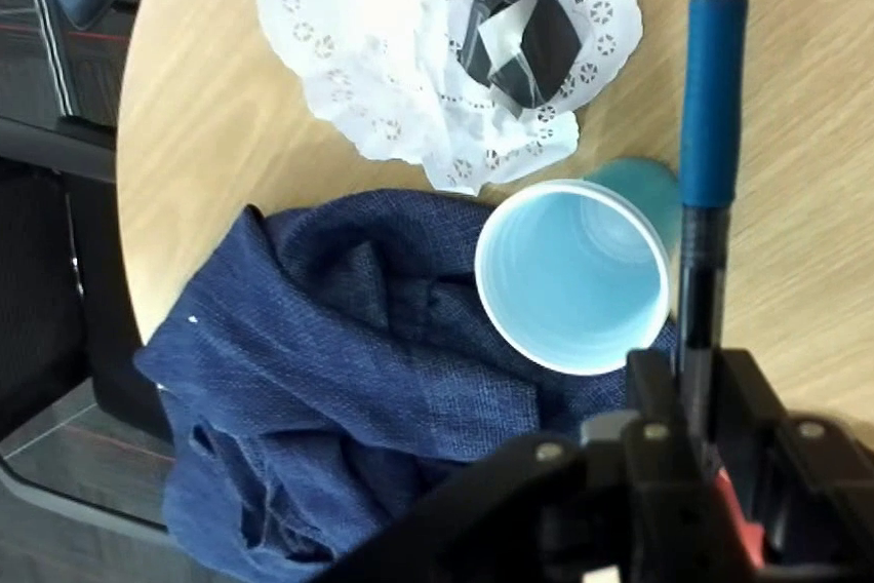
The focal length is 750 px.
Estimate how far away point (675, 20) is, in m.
0.406
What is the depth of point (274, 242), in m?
0.531
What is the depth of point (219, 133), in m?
0.585
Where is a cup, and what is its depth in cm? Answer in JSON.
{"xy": [579, 235], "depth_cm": 45.7}
